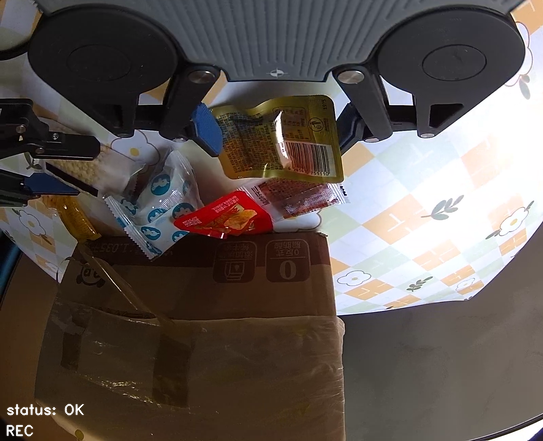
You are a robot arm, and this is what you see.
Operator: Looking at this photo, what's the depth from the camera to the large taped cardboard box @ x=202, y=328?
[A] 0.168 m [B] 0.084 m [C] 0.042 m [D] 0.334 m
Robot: A
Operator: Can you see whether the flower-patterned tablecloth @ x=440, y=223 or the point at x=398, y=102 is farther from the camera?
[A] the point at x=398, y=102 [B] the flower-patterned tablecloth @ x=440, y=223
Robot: B
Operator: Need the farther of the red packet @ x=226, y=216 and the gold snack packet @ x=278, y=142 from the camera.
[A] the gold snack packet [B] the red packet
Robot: B
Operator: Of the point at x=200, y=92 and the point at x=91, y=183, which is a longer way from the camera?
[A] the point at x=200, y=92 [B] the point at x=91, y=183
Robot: B
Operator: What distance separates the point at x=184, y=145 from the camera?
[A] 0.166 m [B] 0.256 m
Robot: A
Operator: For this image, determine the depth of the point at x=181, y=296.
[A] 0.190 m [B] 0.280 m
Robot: A
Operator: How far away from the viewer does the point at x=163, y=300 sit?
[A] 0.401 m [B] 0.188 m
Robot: B
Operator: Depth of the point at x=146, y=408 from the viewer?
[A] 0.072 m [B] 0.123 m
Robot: B
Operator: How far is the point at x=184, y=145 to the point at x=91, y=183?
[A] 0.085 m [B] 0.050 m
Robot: A
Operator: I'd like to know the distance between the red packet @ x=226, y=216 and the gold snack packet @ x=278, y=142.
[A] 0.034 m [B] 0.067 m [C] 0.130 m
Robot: B
